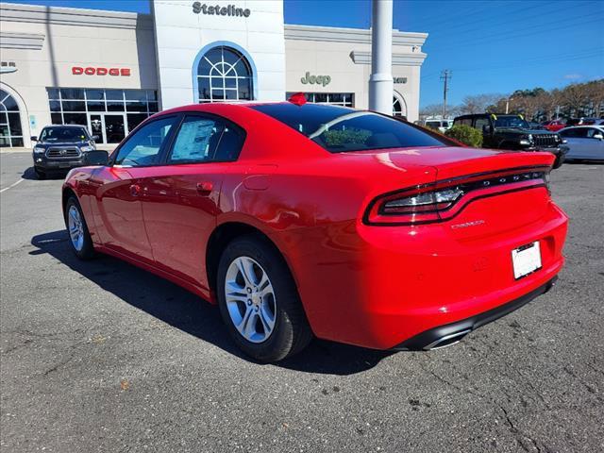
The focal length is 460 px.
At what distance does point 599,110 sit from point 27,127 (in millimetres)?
68700

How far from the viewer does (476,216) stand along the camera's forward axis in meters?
2.20

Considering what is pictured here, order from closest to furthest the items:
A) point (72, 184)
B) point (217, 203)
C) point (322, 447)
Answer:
1. point (322, 447)
2. point (217, 203)
3. point (72, 184)

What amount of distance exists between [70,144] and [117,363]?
13.2 meters

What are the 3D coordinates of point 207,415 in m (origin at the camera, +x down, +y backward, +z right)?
(0.96, -2.31, -0.48)

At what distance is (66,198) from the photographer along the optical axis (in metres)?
5.29

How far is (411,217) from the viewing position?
207 cm

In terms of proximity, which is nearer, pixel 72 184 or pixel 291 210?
pixel 291 210

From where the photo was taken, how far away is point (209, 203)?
284 centimetres

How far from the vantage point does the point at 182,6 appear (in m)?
30.0

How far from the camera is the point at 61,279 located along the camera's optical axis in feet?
14.7

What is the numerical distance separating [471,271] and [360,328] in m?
0.59

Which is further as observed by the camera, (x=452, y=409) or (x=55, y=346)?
(x=55, y=346)

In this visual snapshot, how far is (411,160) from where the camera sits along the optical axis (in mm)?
2297

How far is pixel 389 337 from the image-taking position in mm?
2133

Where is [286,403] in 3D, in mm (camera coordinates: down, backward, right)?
(928, -2391, -82)

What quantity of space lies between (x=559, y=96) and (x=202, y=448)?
7754 cm

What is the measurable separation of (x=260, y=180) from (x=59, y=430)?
1602mm

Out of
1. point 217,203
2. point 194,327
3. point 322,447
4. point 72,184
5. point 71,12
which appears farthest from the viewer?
point 71,12

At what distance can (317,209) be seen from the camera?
220 cm

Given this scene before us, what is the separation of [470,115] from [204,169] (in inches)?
644

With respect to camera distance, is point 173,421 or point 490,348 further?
point 490,348

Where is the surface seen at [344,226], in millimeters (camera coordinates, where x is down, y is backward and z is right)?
(2, -2086, 196)
